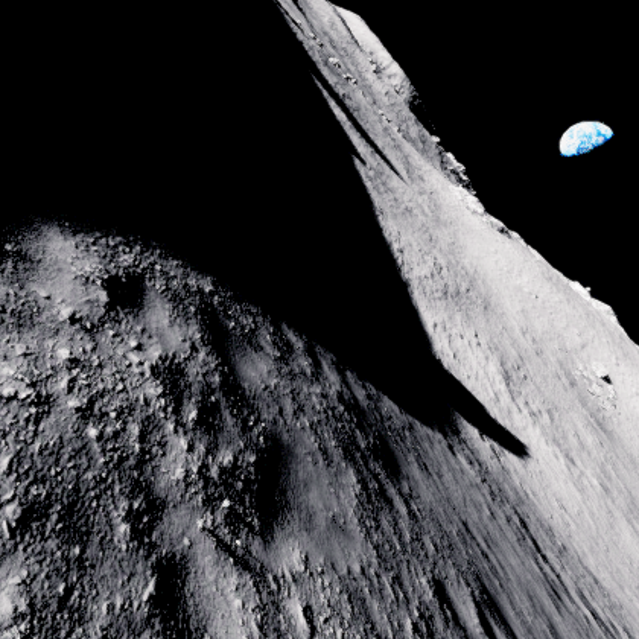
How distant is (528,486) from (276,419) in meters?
25.1

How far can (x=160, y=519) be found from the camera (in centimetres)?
280

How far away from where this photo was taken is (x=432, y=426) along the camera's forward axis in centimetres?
1700

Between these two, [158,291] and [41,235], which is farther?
[158,291]

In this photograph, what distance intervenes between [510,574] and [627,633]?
12.4 m

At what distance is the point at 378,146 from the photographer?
2748 inches

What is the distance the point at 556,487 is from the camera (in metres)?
29.6

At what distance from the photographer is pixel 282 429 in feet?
15.7

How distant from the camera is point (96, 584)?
226 cm

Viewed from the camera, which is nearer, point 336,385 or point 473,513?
point 336,385

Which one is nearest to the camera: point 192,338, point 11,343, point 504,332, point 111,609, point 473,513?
point 111,609

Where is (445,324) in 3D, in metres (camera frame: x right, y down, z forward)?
(9.78, 0.35, 37.91)

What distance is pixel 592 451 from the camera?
4106 centimetres

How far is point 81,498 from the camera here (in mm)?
2461

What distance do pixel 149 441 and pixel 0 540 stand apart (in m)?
1.10

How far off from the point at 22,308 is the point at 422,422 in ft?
44.7

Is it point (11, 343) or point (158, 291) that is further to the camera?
point (158, 291)

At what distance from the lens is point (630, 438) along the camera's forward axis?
184 feet

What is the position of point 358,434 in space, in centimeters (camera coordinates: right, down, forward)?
(56, 164, 708)

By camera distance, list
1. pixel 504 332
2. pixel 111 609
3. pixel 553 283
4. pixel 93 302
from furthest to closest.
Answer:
pixel 553 283 > pixel 504 332 > pixel 93 302 > pixel 111 609

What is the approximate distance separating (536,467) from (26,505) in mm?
32412

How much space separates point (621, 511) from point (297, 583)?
39.6 metres

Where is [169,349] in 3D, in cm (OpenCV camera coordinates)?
(-121, 23, 396)
